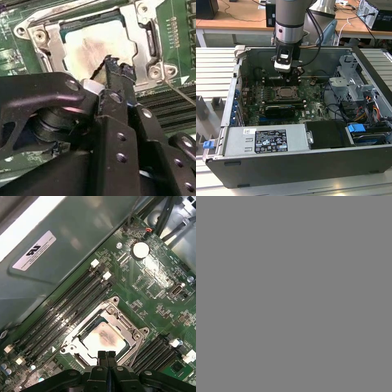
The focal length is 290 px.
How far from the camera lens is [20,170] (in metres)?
0.257

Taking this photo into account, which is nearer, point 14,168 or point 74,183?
point 74,183

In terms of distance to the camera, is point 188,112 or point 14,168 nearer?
point 188,112

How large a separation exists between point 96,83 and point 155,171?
56mm

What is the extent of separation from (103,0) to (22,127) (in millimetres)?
115

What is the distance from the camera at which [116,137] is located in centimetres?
9.2

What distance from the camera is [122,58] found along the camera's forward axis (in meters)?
0.196

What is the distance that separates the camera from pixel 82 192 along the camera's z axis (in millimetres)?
73

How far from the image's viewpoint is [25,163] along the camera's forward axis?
25.4 cm

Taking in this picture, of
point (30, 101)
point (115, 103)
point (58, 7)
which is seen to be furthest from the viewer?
point (58, 7)

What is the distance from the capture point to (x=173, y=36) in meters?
0.197

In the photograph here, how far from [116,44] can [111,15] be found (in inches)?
0.75

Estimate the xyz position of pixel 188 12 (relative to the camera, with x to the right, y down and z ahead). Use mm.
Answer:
(59, -56, 189)

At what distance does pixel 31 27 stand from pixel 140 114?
0.335 ft

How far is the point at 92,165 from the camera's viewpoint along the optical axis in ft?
0.267

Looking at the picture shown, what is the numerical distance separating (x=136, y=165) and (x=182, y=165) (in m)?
0.019

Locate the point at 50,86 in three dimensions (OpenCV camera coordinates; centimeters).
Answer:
(-1.7, -0.4, 10.5)

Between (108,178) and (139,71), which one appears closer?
(108,178)

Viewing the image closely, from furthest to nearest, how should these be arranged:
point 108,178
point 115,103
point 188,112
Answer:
point 188,112
point 115,103
point 108,178

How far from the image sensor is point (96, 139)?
0.091 metres

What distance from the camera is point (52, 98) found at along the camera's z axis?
10.1cm

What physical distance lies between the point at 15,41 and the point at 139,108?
0.108 m

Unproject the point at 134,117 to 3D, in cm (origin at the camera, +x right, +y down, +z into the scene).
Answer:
(1.5, 0.8, 12.4)
